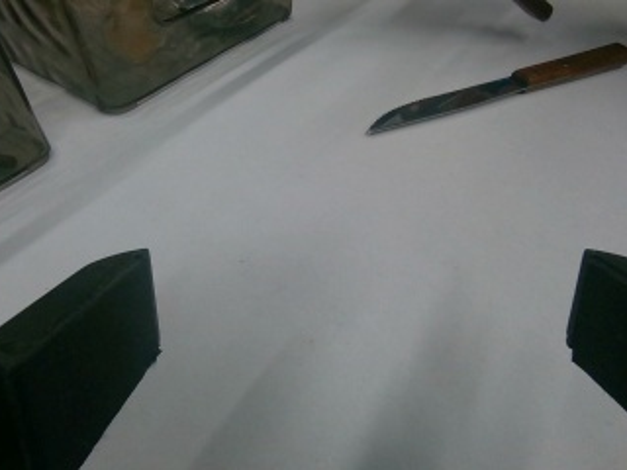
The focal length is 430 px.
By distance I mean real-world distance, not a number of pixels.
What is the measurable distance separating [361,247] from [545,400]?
0.080 metres

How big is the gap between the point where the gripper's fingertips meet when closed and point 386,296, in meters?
0.044

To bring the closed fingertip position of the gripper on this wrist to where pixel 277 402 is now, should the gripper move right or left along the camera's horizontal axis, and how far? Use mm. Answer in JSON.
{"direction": "left", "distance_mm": 23}

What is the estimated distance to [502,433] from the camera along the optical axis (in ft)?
0.409

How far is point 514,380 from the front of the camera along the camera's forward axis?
13.5cm

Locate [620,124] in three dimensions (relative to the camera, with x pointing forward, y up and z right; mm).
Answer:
(235, 63, 174)

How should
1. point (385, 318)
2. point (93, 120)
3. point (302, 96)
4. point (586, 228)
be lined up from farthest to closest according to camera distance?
point (302, 96), point (93, 120), point (586, 228), point (385, 318)

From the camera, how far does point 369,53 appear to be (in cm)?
26.2

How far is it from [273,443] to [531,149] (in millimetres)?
185

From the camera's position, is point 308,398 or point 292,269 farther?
point 292,269

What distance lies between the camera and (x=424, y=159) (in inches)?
7.94

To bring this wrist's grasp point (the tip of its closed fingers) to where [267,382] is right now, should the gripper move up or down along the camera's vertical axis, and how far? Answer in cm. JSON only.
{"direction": "down", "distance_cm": 3.8}

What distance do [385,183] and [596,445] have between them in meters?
0.121

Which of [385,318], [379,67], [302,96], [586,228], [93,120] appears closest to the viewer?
[385,318]

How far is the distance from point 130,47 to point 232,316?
0.436ft

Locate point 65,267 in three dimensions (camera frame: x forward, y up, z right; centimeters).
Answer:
(15.0, -1.1, -8.7)

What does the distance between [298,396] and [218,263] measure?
0.056 m

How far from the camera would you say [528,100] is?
242mm

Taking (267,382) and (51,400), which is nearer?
(51,400)

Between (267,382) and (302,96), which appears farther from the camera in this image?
(302,96)

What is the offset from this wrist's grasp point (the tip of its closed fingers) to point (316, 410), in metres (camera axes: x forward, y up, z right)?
(0.013, -0.044, -0.011)

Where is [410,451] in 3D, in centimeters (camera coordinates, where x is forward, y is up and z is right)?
(12.0, -6.2, 2.8)

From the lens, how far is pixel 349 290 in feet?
0.501

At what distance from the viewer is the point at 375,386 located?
131 mm

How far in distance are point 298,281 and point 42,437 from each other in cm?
10.0

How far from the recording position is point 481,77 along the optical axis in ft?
0.838

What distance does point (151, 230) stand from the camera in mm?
163
